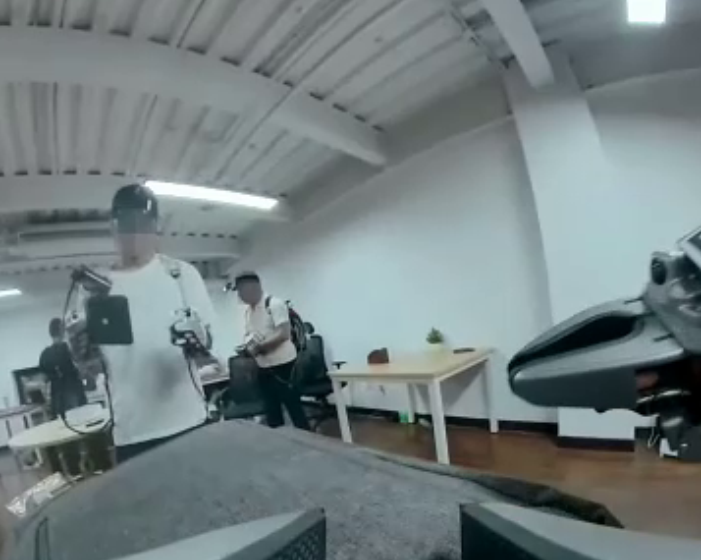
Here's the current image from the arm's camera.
Let me know the depth of point column 631, row 329.
A) 0.5 feet B) 0.9 feet
A) 0.5 feet
How much distance separates the camera from point column 213, row 158?
A) 20.2 feet B) 10.1 feet
B) 10.1 feet
How far off is point column 454, row 215 from whoever took this picture?
A) 8.5 feet B) 4.0 feet
A) 8.5 feet
What is the Euclidean distance between point column 631, row 329 and point column 319, row 105?
A) 17.3 feet B) 9.2 feet C) 4.9 feet
B) 9.2 feet
How do point column 448, row 236 and point column 338, row 342 compare, which is closer to the camera?
A) point column 338, row 342 B) point column 448, row 236
B) point column 448, row 236
How far off is point column 376, row 93 from whoever took this picture?
A) 5.0 feet B) 8.3 feet
B) 8.3 feet
In this picture, how far from the camera is point column 319, row 105?
A) 3.8 feet B) 8.1 feet C) 17.3 feet
B) 8.1 feet
